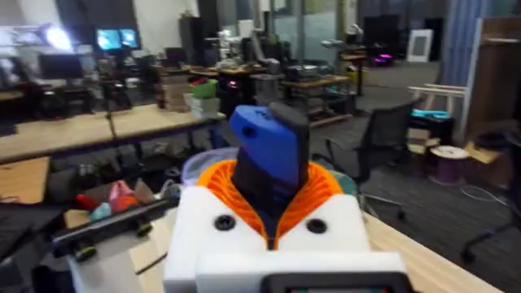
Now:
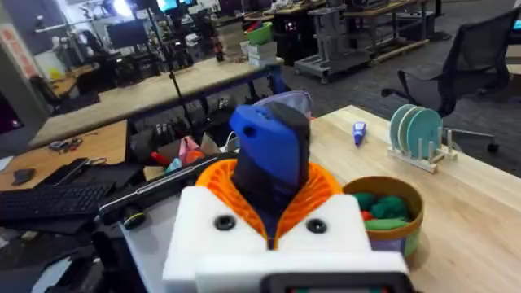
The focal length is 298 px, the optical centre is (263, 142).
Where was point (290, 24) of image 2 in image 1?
[232, 83]
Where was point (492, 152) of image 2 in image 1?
[400, 219]
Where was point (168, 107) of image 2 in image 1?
[98, 148]
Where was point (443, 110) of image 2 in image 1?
[362, 177]
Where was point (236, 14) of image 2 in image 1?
[181, 65]
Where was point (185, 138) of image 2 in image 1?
[118, 182]
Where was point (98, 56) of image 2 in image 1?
[23, 85]
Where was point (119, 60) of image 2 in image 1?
[49, 93]
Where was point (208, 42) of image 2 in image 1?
[150, 88]
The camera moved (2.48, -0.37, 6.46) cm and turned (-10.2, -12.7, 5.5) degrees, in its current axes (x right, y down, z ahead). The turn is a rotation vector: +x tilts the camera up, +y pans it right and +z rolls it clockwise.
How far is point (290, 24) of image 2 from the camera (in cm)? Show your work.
Same point in image 1: (232, 83)
Lens distortion: small
Corrected for the turn = (232, 83) rotated by (10.2, 12.7, -5.5) degrees = (290, 25)
Shift in y = 25 - 24 = 1 px, too small to triangulate
Estimated depth ≈ 445.1 cm
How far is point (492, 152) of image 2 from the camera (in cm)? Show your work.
Same point in image 1: (400, 219)
Lens distortion: small
Corrected for the turn = (400, 219) rotated by (10.2, 12.7, -5.5) degrees = (491, 153)
Shift in x = 491 - 492 = -1 px, too small to triangulate
Estimated depth ≈ 202.7 cm
